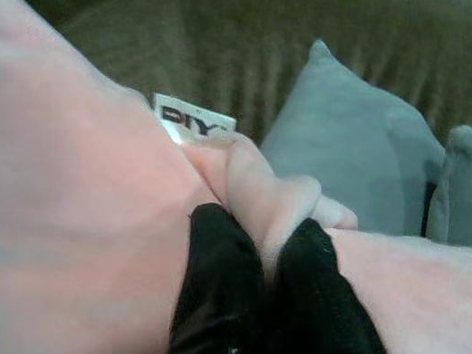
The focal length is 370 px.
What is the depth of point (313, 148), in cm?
35.9
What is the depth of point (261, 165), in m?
0.11
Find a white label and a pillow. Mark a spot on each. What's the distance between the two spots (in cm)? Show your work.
White label: pixel (178, 115), depth ≈ 40.5 cm
Pillow: pixel (341, 131), depth ≈ 36.3 cm
Difference in the image plane ≈ 16.9 cm
Depth difference = 40.5 - 36.3 = 4.2 cm
Total distance = sqrt(difference in the image plane^2 + depth difference^2) = sqrt(16.9^2 + 4.2^2) = 17.4 cm
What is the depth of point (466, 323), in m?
0.09
